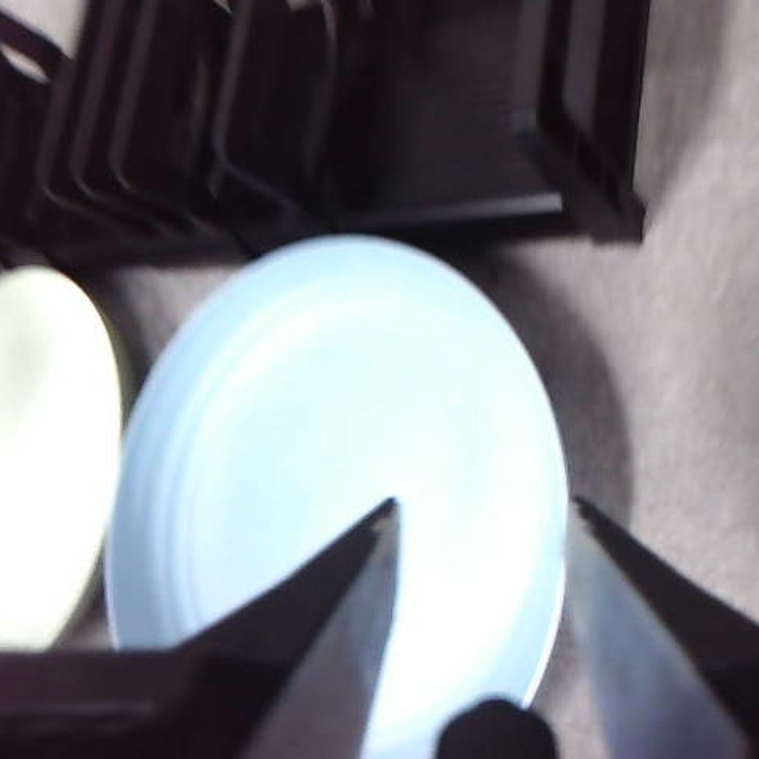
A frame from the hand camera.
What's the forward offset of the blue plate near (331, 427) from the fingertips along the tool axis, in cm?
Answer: About 15.0 cm.
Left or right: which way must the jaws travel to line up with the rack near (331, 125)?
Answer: Left.
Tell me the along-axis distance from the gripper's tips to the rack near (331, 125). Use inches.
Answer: About 7.5 in.
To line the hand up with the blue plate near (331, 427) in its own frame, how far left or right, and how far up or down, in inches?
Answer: 2.4 in to the left; 1.9 in down.
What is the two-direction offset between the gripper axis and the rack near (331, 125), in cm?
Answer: 6.0 cm to the left; 6.3 cm up.
